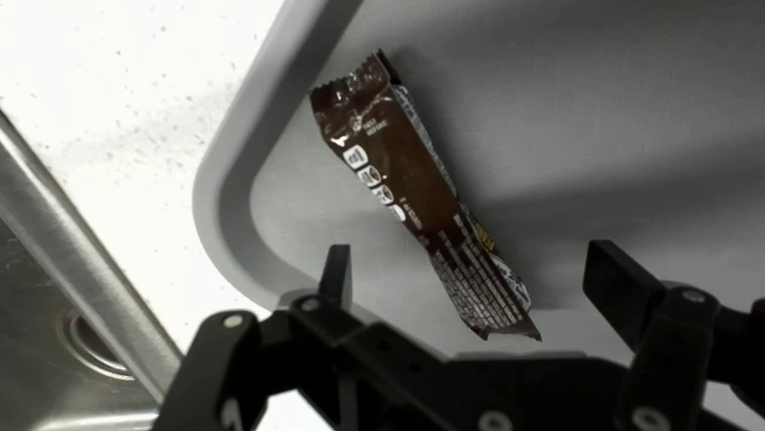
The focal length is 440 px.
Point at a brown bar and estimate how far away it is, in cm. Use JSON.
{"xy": [413, 179], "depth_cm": 15.5}
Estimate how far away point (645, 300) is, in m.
0.122
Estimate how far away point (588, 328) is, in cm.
22.1
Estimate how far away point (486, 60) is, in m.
0.158
